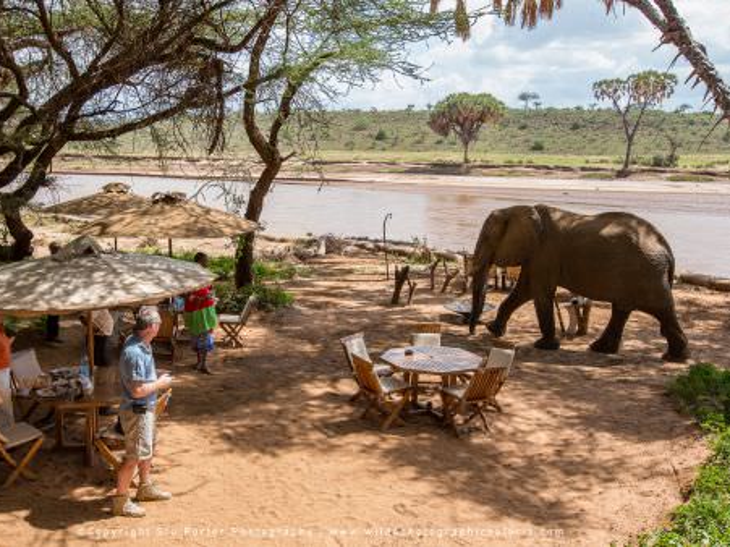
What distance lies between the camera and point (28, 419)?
7836mm

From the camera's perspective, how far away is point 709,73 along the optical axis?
57.2ft

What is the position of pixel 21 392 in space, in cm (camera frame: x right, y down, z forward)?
(-330, 114, 727)

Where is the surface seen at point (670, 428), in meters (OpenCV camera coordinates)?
(3.24, 1.64, 8.44)

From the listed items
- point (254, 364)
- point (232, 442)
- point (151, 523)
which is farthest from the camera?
point (254, 364)

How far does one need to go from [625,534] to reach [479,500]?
117 centimetres

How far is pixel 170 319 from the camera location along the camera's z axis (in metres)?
10.7

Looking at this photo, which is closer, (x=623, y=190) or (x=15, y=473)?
(x=15, y=473)

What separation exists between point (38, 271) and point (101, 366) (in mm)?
1119

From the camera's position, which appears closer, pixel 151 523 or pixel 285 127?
pixel 151 523

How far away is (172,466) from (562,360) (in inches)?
251

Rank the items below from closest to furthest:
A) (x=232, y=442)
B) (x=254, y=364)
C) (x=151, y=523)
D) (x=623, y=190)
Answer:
1. (x=151, y=523)
2. (x=232, y=442)
3. (x=254, y=364)
4. (x=623, y=190)

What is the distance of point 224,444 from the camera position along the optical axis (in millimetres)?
7658

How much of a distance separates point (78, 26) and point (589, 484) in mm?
9096

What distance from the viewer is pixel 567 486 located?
23.0ft

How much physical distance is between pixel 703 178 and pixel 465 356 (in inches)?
1973

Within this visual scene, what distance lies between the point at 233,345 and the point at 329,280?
6563 mm

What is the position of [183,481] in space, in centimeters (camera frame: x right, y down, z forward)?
(-160, 183, 674)

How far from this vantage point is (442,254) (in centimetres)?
2147

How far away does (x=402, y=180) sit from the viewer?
58.8 m

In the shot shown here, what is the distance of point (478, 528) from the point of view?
6128 millimetres

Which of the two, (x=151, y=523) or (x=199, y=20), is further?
(x=199, y=20)

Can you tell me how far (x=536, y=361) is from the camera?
11214 millimetres
